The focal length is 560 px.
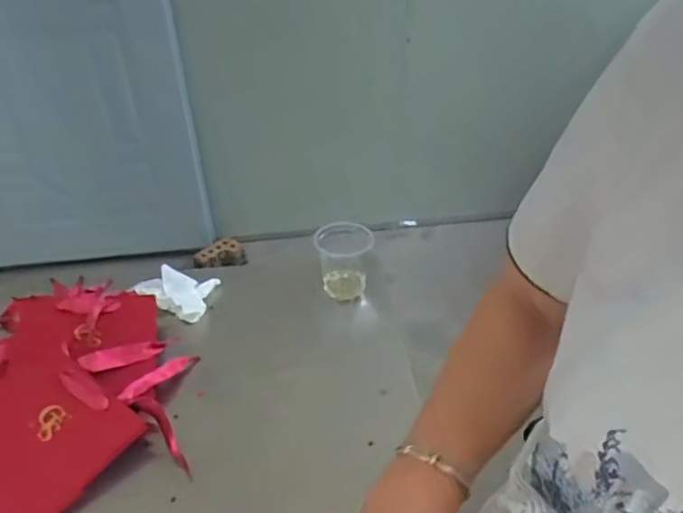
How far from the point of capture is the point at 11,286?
2165 mm

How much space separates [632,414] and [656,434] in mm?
11

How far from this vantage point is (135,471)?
53.1 centimetres

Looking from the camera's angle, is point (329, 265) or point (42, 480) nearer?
point (42, 480)

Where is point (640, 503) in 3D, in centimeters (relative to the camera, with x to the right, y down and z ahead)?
(10.7, 8.8, 20.1)

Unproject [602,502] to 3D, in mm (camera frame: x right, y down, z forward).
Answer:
(99, 94, 214)

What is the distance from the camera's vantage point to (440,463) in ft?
1.219

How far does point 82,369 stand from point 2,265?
1859 mm

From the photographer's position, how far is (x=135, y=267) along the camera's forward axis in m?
2.289

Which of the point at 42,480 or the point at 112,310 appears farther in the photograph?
the point at 112,310

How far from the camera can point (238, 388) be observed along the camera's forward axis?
60.0cm

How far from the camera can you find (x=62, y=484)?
19.13 inches

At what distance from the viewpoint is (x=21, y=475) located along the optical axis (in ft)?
1.591

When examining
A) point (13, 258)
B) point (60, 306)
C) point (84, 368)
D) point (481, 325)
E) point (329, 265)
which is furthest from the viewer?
point (13, 258)

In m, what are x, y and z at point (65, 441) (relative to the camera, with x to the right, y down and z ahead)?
(-0.247, 0.165, 0.502)

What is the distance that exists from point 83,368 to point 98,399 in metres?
0.046

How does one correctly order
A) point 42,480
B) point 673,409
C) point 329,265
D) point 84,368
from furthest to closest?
point 329,265 > point 84,368 > point 42,480 > point 673,409

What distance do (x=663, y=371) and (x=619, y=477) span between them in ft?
0.140

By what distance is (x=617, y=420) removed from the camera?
21.2 centimetres

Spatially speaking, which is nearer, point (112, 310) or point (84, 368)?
point (84, 368)

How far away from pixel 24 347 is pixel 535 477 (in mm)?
537

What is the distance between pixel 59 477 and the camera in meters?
0.488

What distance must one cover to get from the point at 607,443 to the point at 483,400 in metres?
0.174
